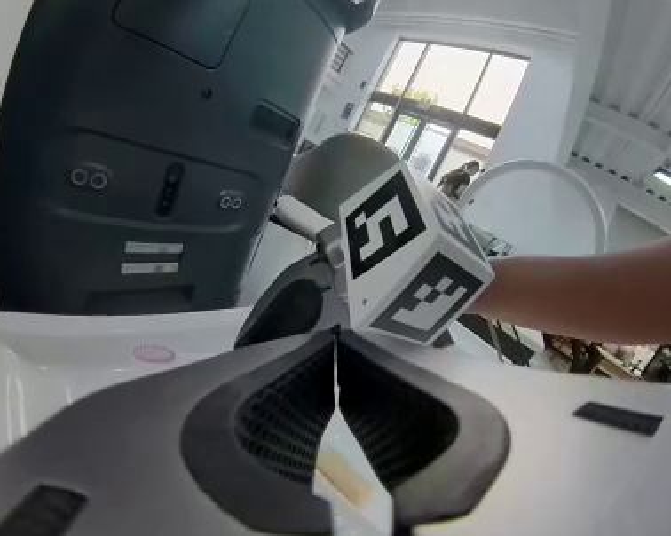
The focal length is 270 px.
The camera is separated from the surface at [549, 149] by 3.496 m.
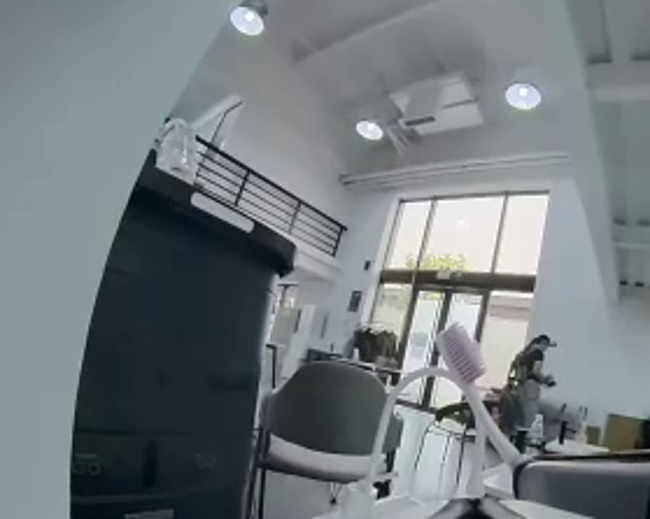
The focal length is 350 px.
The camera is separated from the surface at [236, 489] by 0.714 m.
